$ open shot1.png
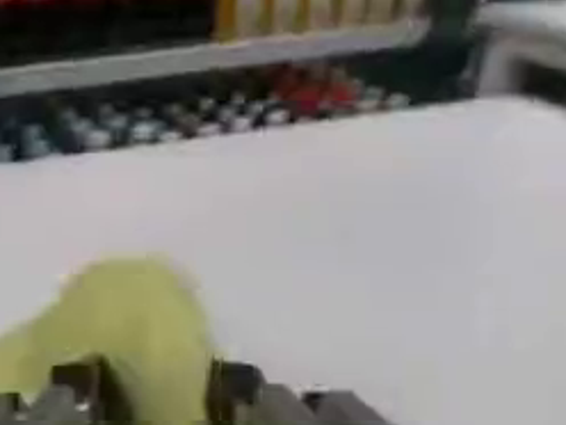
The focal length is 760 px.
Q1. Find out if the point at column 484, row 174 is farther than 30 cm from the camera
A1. yes

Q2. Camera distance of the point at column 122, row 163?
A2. about 61.3 cm

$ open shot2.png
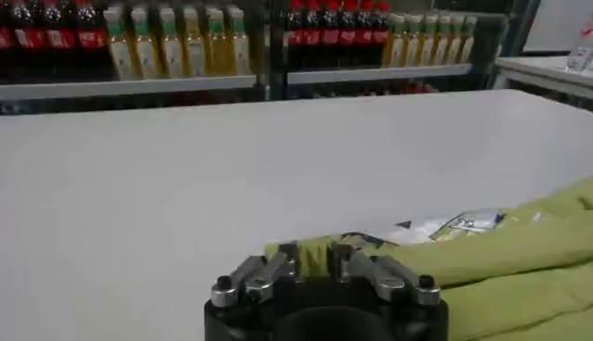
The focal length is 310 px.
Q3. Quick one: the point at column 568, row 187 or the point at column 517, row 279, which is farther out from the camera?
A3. the point at column 568, row 187

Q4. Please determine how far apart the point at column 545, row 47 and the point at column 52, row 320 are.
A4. about 312.2 cm

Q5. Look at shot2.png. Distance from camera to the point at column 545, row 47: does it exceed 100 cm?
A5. yes

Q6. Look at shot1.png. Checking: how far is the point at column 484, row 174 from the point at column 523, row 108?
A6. about 22.6 cm

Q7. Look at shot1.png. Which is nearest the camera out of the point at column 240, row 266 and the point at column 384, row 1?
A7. the point at column 240, row 266

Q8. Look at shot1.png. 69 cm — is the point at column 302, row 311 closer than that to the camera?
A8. yes

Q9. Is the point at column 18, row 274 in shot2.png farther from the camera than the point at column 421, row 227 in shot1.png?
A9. no

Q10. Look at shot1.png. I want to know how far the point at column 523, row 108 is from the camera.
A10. about 86.6 cm

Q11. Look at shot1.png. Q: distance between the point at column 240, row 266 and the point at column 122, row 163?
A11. about 18.3 cm

